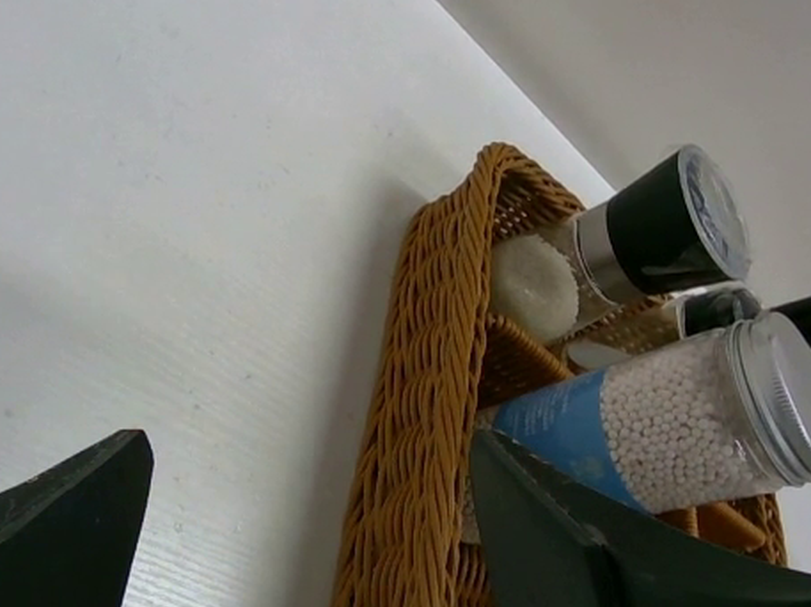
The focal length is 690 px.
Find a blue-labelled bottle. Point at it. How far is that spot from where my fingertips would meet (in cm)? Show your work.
Where the fingertips would meet: at (307, 445), depth ≈ 14.9 cm
Blue-labelled bottle: at (680, 419), depth ≈ 23.0 cm
Forward = object depth - fingertip depth = 23.0 - 14.9 = 8.1 cm
Right of the fingertips ≈ 12.2 cm
Down from the fingertips ≈ 0.1 cm
Straight-line distance = sqrt(forward^2 + right^2 + down^2) = sqrt(8.1^2 + 12.2^2 + 0.1^2) = 14.6 cm
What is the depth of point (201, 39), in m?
0.328
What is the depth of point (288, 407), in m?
0.288
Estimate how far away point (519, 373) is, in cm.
32.3
